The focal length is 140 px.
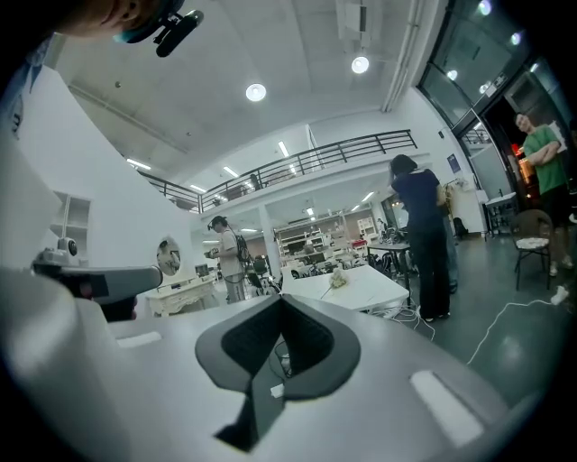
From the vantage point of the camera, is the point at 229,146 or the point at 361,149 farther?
the point at 229,146

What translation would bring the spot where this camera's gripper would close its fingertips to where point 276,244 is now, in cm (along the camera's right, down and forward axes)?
(-24.7, 36.9, 351.1)

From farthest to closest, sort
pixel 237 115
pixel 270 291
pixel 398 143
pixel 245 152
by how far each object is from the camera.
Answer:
pixel 245 152
pixel 237 115
pixel 398 143
pixel 270 291

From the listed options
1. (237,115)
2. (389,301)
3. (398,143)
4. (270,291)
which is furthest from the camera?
(237,115)

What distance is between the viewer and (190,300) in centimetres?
148.5

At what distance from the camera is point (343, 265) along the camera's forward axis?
111.44 inches

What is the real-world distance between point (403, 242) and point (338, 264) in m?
1.628

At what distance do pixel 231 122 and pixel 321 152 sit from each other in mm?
3221

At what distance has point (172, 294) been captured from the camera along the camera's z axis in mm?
1287

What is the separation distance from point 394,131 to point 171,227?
20.072ft

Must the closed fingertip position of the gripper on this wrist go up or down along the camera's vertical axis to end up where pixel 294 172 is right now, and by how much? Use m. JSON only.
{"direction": "up", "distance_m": 1.663}

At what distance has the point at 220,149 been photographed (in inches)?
169.74

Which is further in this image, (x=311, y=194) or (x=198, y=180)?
(x=198, y=180)

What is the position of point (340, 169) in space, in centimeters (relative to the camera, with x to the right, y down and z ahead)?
(138.6, -150.4, 316.0)

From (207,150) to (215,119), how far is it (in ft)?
3.906

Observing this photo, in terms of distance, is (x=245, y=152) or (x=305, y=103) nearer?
(x=305, y=103)

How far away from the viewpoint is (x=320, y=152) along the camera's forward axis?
372.6 cm

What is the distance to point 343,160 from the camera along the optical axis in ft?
11.413

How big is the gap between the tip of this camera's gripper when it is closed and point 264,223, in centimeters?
361.4

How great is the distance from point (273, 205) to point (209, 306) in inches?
118.18

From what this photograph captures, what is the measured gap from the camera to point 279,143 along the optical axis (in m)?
5.288

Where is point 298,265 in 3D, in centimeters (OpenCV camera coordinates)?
(40.0, 114.4, 406.2)

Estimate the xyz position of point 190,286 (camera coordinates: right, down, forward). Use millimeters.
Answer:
(-1354, 829, 1621)

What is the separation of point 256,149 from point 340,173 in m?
4.028

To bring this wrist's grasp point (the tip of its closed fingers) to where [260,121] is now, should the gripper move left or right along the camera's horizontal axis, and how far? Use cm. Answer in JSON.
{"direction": "left", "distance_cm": 83.8}

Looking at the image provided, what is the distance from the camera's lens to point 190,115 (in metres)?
3.124

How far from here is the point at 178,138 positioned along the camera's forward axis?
3.716 metres
